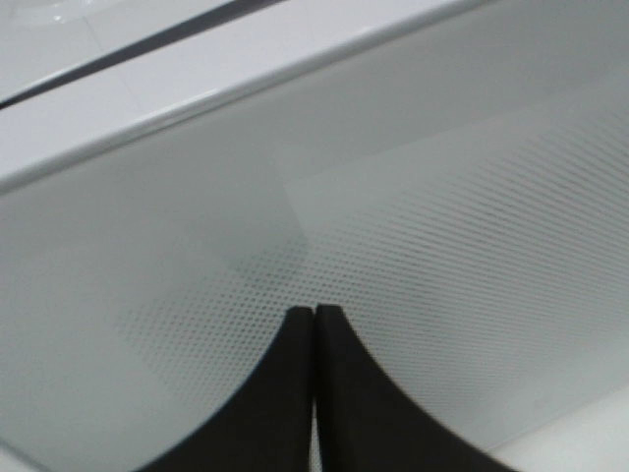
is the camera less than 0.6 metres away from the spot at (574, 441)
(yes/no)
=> yes
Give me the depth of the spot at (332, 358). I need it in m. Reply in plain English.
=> Relative to the camera, the spot at (332, 358) sits at a depth of 0.091 metres.
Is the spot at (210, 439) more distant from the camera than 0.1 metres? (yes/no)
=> no
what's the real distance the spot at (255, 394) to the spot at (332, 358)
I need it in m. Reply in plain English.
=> The distance separating the spot at (255, 394) and the spot at (332, 358) is roughly 0.018 metres.
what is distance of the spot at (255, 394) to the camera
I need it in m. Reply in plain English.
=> The depth at the spot at (255, 394) is 0.078 metres.
